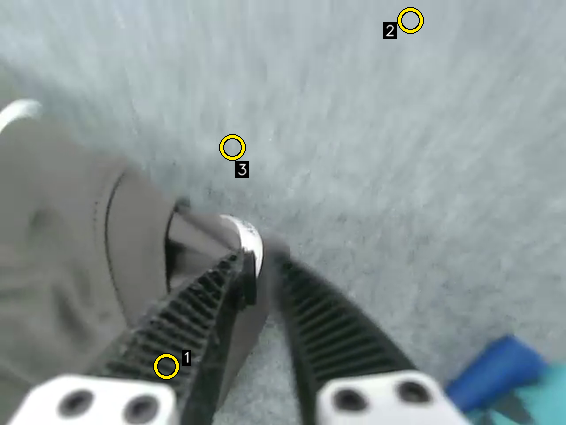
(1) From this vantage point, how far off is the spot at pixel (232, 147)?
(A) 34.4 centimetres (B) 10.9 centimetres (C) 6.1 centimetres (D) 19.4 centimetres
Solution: (D)
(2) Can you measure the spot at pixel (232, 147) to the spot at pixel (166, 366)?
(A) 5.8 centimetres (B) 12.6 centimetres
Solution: (B)
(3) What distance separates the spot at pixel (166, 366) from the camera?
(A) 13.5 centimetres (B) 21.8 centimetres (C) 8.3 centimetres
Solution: (C)
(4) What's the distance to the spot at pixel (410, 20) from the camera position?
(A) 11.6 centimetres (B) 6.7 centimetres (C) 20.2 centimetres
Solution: (C)
